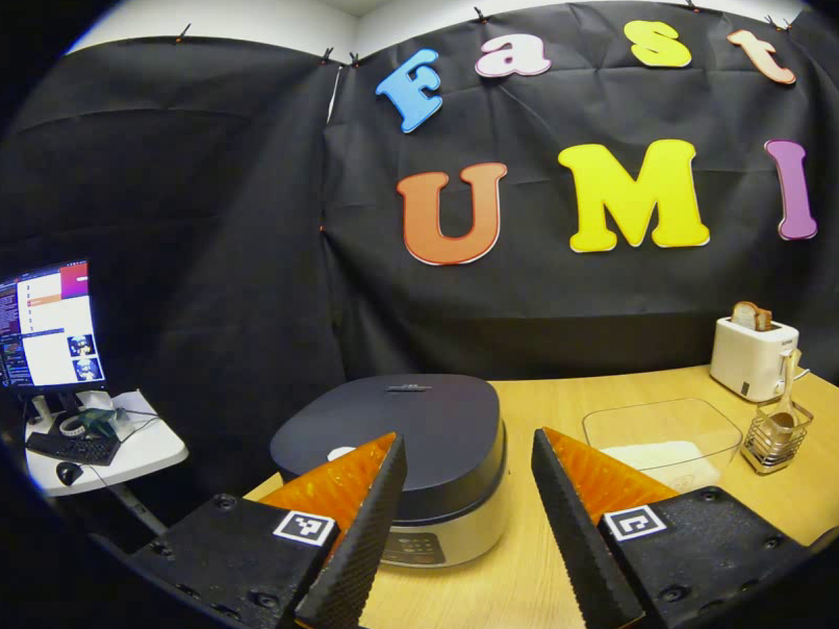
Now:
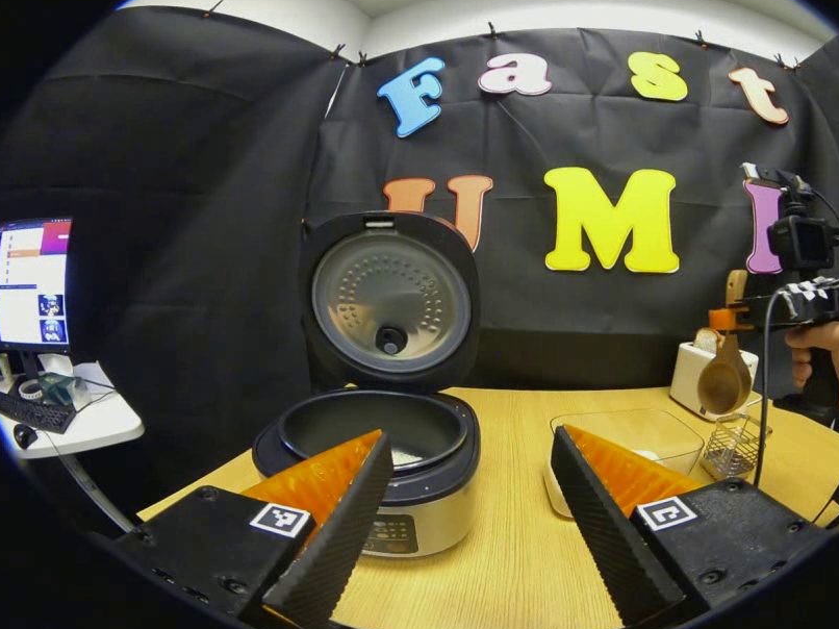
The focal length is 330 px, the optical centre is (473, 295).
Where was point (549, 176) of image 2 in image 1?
[563, 156]
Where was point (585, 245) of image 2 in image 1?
[610, 223]
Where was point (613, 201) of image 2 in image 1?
[633, 175]
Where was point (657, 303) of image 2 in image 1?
[691, 278]
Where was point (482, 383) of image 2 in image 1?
[519, 375]
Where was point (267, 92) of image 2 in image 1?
[262, 106]
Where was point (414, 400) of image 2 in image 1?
hidden
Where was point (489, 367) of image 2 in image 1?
[525, 358]
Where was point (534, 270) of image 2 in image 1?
[560, 254]
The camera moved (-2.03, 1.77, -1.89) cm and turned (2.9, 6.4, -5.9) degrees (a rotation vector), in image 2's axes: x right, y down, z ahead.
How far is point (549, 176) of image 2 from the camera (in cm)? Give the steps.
Match in image 1: (563, 156)
Lens distortion: too large to triangulate
Depth ≈ 75.0 cm
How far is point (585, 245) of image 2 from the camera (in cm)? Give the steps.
Match in image 1: (610, 223)
Lens distortion: too large to triangulate
Depth ≈ 74.0 cm
